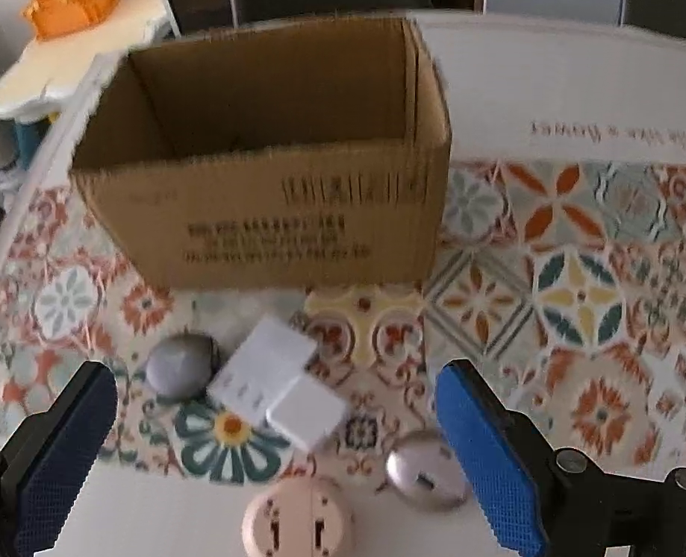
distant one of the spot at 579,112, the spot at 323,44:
The spot at 579,112.
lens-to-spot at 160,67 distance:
32 centimetres.
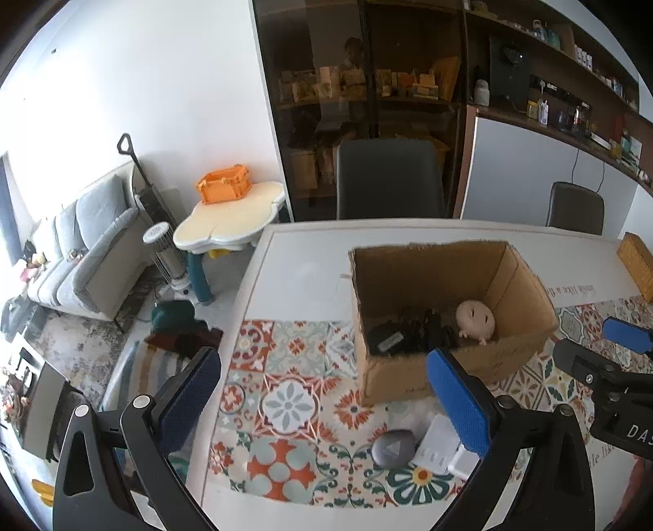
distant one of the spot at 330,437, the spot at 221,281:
The spot at 221,281.
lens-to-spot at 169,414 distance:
6 centimetres.
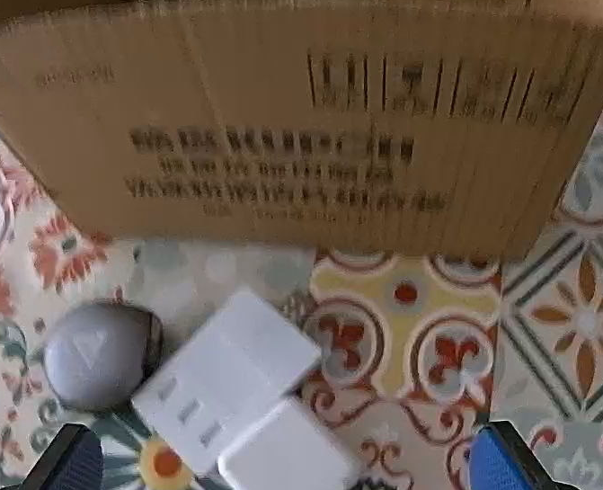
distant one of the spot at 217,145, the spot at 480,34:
The spot at 217,145.
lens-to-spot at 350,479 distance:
20 centimetres.
